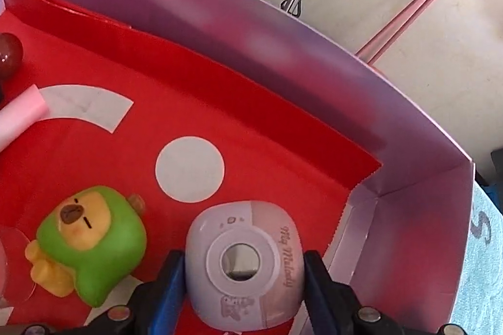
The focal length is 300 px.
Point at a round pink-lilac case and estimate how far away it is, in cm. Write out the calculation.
Position in the image: (244, 265)
Endpoints: (242, 201), (247, 331)
Size in pixels = √((247 - 242)² + (331 - 201)²) = 130 px
True size ≈ 4.8 cm
Distance from the camera = focal length × true size / size in pixels = 300 × 4.8 / 130 = 11.1 cm
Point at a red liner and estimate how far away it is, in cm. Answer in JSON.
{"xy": [280, 117], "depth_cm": 13.1}
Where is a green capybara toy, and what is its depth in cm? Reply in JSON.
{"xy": [89, 239], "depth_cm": 8.7}
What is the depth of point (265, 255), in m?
0.101
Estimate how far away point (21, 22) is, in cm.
13.2
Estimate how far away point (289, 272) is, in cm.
10.1
